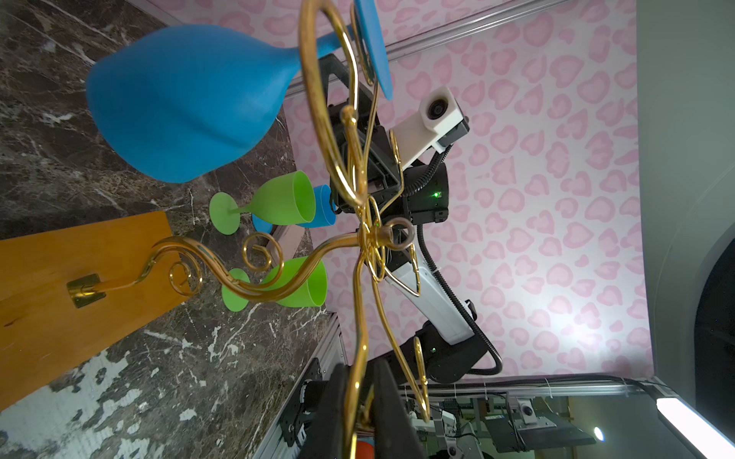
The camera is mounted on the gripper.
| nearest to cam (point <198, 368>|point <303, 158>) | point <198, 368> |
| point <124, 207> depth estimate | 32.2 centimetres |
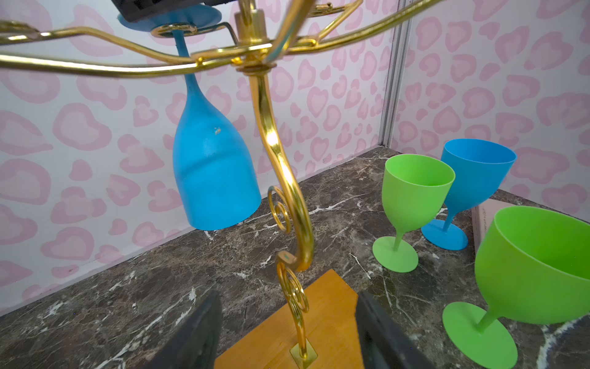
| nearest to cam (point <223, 245>|point <389, 278>) | point <389, 278> |
| point <120, 195> depth estimate | 41.2 centimetres |
